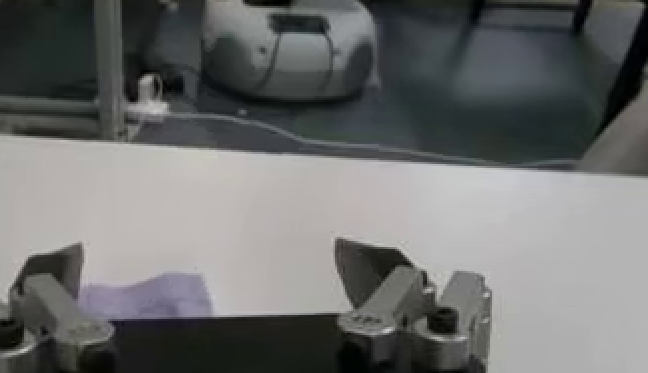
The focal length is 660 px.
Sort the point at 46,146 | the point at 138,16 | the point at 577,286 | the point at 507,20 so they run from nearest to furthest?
the point at 577,286 → the point at 46,146 → the point at 138,16 → the point at 507,20

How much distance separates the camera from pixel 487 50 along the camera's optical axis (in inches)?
110.11

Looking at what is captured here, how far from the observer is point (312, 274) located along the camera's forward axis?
31.2cm

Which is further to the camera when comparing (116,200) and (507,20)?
(507,20)

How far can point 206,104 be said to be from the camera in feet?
7.064

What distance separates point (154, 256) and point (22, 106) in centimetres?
181.3

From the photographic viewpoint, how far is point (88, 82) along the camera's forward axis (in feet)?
7.038

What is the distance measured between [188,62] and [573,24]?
1.792 m

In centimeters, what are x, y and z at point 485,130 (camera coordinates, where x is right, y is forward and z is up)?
(51.5, 224.9, 18.4)

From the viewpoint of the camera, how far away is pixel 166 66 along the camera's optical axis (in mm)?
2293

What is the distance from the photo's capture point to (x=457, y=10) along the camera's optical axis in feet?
10.310

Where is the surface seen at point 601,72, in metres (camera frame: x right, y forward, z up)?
(1.063, 2.732, 0.446)

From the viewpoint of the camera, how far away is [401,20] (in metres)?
2.986

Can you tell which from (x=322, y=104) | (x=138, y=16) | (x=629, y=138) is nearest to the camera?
(x=629, y=138)

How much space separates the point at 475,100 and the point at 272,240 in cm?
219.1

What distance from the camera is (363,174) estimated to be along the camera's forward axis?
1.272 feet

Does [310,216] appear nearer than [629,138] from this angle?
Yes

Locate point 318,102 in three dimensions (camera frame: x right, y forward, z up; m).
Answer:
(-0.028, 2.274, 0.287)

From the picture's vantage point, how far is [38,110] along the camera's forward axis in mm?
1906

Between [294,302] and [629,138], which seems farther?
[629,138]

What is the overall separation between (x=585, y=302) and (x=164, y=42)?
236.6 centimetres

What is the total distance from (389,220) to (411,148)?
1758 mm

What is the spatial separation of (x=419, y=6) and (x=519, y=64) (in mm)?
649
